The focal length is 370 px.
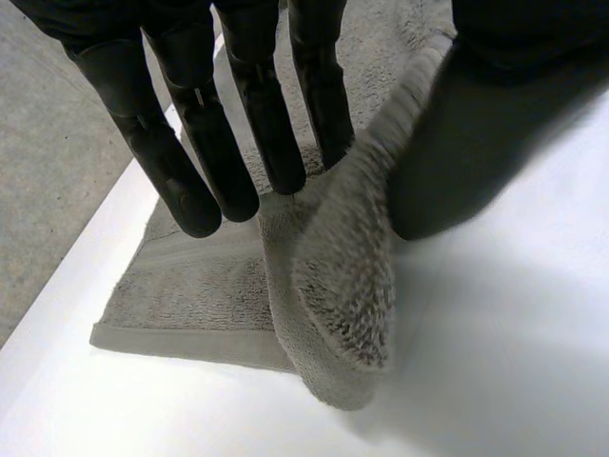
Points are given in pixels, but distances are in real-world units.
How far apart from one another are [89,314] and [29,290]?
0.704 feet

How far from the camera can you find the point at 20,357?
0.436 meters

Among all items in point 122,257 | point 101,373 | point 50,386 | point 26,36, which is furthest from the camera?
point 26,36

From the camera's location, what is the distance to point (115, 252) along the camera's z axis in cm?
41.6

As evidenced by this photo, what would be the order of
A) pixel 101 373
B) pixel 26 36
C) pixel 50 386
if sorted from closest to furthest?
pixel 101 373 → pixel 50 386 → pixel 26 36

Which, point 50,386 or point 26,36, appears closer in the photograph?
point 50,386

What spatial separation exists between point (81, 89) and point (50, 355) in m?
0.366

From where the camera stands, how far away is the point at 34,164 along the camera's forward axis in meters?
0.501

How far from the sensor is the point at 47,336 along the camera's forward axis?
1.372 feet

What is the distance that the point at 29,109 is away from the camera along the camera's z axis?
1.613ft

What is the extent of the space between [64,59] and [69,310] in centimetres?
34.7

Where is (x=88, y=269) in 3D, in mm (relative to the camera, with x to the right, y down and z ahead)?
(-261, 46, 446)

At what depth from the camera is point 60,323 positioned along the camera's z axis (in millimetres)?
412

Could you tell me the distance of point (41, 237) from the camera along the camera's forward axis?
51.6 centimetres

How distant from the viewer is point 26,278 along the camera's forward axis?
51.0 cm

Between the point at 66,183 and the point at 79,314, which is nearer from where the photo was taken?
the point at 79,314

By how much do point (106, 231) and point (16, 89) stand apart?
219 mm

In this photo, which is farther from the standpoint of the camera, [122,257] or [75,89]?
[75,89]

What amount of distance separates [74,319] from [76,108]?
31.1 cm

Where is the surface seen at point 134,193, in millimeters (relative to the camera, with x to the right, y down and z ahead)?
(-221, -49, 482)

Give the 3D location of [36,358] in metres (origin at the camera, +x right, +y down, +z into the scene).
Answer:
(-0.292, 0.138, 0.402)

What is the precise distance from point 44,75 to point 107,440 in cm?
48.0

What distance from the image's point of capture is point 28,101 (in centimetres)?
48.9
